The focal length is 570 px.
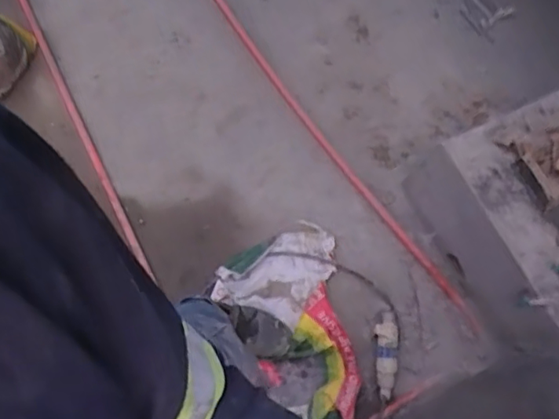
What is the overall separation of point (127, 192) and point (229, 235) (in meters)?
0.307

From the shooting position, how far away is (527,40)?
5.861 feet

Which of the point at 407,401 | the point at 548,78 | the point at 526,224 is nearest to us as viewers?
the point at 526,224

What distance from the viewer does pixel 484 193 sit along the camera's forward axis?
126.7 cm

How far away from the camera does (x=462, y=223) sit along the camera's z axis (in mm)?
1441

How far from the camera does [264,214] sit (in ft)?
5.203

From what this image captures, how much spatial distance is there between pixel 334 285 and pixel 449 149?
42.7cm

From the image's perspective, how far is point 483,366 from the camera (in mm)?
1388

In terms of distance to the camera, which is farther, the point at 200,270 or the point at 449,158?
the point at 200,270

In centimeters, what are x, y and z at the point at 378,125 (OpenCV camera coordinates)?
(29.0, -24.7, 169.1)

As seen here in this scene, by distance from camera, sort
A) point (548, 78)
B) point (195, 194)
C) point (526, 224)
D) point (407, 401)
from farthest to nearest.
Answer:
point (548, 78), point (195, 194), point (407, 401), point (526, 224)

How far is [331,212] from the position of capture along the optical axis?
61.13 inches

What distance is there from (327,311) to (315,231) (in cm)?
21.7

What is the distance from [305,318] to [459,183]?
0.483m

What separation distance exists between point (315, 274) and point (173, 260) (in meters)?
0.366

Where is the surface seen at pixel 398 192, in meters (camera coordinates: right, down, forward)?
(0.329, -0.047, 1.610)

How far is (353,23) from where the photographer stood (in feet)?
5.864

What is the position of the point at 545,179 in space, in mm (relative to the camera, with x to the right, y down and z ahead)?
(555, -64, 1227)

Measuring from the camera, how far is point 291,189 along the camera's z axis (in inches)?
61.95

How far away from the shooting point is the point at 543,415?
2.997 ft

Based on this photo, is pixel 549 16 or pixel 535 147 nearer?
pixel 535 147

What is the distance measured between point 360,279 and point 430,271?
22.2 centimetres

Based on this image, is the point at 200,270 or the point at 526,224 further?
the point at 200,270
